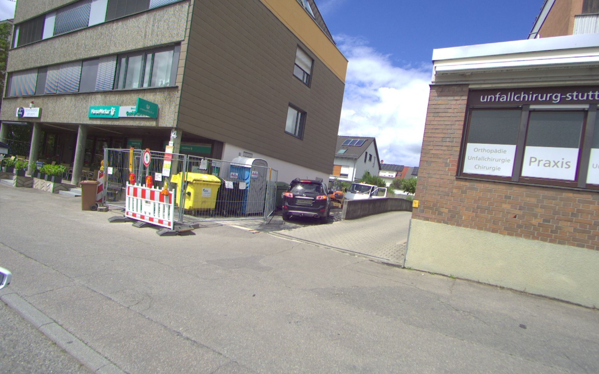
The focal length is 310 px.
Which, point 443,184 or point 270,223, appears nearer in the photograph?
point 443,184

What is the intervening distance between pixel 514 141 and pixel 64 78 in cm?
1969

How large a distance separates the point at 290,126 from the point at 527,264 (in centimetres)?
1380

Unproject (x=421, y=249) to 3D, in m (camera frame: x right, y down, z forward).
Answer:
(2.58, 1.10, 6.57)

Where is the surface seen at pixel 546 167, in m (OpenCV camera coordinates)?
(4.57, -0.50, 5.72)

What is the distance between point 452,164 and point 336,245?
360 centimetres

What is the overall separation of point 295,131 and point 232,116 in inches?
208

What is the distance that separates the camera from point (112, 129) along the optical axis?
563 inches

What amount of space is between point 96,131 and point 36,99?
13.4 ft

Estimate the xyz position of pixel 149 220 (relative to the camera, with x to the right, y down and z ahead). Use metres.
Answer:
(-4.18, 0.66, 8.49)

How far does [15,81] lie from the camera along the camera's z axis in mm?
19229

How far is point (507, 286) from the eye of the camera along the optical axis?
18.9 ft

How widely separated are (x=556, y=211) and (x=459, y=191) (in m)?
1.59

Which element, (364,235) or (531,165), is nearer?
(531,165)

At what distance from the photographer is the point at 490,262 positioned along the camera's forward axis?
5.93 meters

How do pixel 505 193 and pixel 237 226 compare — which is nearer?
pixel 505 193

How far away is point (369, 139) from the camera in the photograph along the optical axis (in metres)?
51.2

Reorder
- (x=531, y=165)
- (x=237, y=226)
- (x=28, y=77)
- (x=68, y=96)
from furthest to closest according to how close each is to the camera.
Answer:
(x=28, y=77) > (x=68, y=96) > (x=237, y=226) > (x=531, y=165)

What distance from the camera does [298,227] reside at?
11092mm

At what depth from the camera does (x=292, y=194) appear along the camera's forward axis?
38.4 ft

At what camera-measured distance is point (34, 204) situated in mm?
10039

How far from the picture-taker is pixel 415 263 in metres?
6.61

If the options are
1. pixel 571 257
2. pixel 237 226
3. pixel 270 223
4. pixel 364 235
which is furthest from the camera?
pixel 270 223
